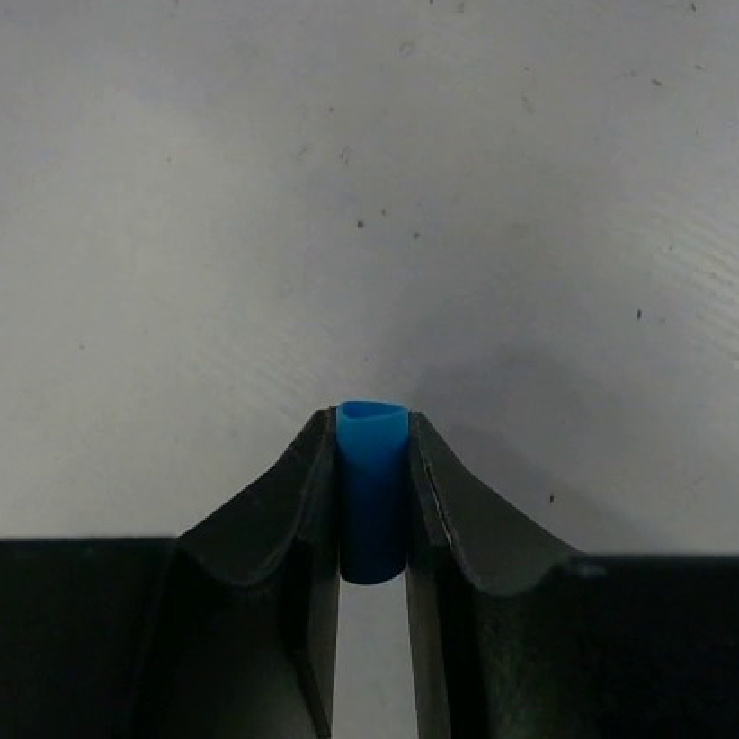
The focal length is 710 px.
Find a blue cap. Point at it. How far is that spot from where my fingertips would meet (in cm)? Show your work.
Where the fingertips would meet: pixel (371, 404), depth ≈ 14.9 cm
Blue cap: pixel (373, 432), depth ≈ 12.4 cm
Forward = object depth - fingertip depth = 12.4 - 14.9 = -2.5 cm
Right of the fingertips ≈ 0.1 cm
Down from the fingertips ≈ 0.2 cm
Distance = sqrt(forward^2 + right^2 + down^2) = sqrt((-2.5)^2 + 0.1^2 + 0.2^2) = 2.5 cm
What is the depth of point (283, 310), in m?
0.188
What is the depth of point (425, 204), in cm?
17.6
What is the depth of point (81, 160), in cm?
21.2
